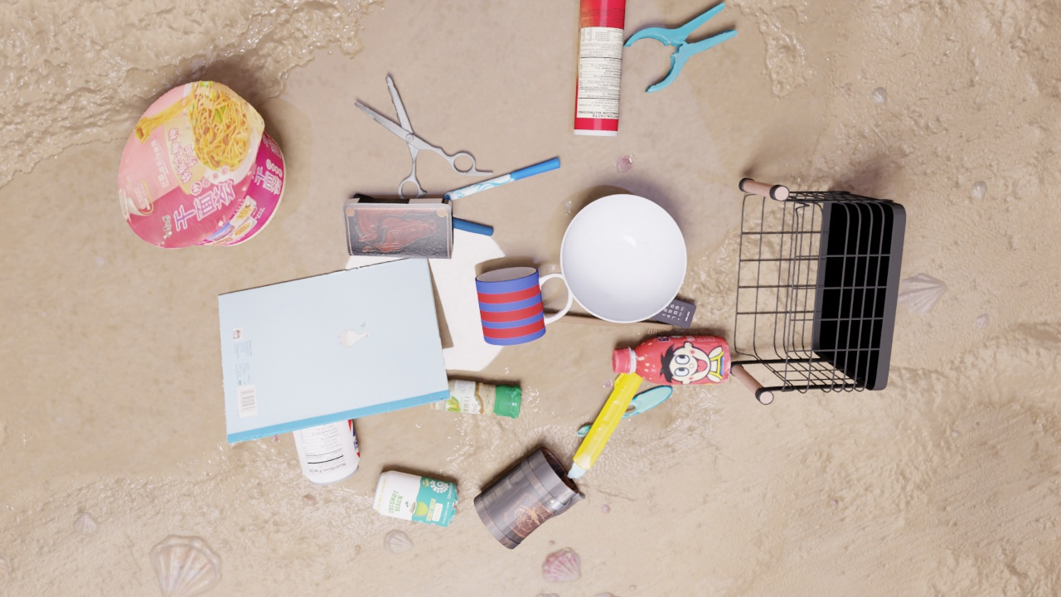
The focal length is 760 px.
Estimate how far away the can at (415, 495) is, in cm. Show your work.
Edges: (375, 490), (456, 506)
Actual size ≈ 10.4 cm
Size in the image = sqrt((456 - 375)^2 + (506 - 490)^2) = 83 px
Distance from the camera = focal length * actual size / size in the image = 760 * 10.4 / 83 = 95.2 cm
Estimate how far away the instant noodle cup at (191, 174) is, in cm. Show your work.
Edges: (119, 164), (284, 164)
Actual size ≈ 17.5 cm
Size in the image = 284 - 119 = 165 px
Distance from the camera = focal length * actual size / size in the image = 760 * 17.5 / 165 = 80.6 cm
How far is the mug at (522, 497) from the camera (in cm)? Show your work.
Edges: (485, 527), (565, 469)
Actual size ≈ 12.5 cm
Size in the image = sqrt((565 - 485)^2 + (527 - 469)^2) = 99 px
Distance from the camera = focal length * actual size / size in the image = 760 * 12.5 / 99 = 96.0 cm
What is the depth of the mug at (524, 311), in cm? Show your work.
Edges: (477, 300), (572, 300)
Actual size ≈ 11.1 cm
Size in the image = 572 - 477 = 95 px
Distance from the camera = focal length * actual size / size in the image = 760 * 11.1 / 95 = 88.8 cm
